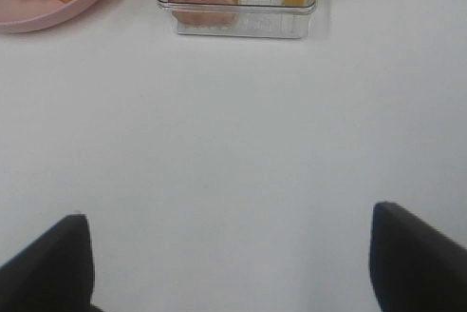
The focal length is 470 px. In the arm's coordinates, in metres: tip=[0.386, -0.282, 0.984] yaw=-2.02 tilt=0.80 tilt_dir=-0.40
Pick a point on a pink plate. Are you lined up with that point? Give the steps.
Pink plate: at (1, 10)
Going straight down, the gripper lands at: (232, 304)
Error right in the image: about -0.219 m
Error up in the image: about 0.263 m
Image right, in the arm's axes = (cos(yaw), sin(yaw)) = (cos(-2.02), sin(-2.02)) = (-0.434, -0.901)
Image up, in the arm's axes = (-sin(yaw), cos(yaw)) = (0.901, -0.434)
Move = error right * image right + error up * image up = -0.219 * (-0.434, -0.901) + 0.263 * (0.901, -0.434) = (0.332, 0.083) m
Goal = tip + move = (0.386, -0.282) + (0.332, 0.083) = (0.718, -0.199) m
Length of the move = sqrt(0.332^2 + 0.083^2) = 0.342 m
Lined up (within 0.02 m)? 0.342 >= 0.02, so no
